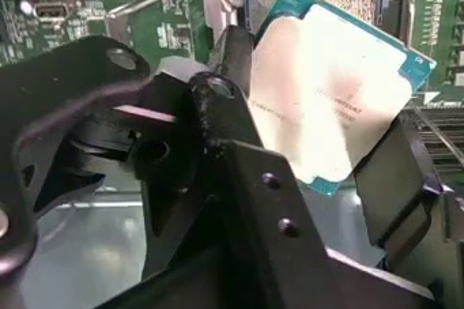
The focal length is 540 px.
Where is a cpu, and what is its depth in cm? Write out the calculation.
Location: (323, 97)
Opposite edges: (252, 53), (384, 131)
Span in the image = sqrt((384 - 252)^2 + (131 - 53)^2) = 153 px
Real span ≈ 4.3 cm
Distance = focal length * real span / span in the image = 540 * 4.3 / 153 = 15.2 cm
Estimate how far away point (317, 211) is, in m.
0.274
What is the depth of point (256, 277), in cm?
6.9
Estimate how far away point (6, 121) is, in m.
0.076
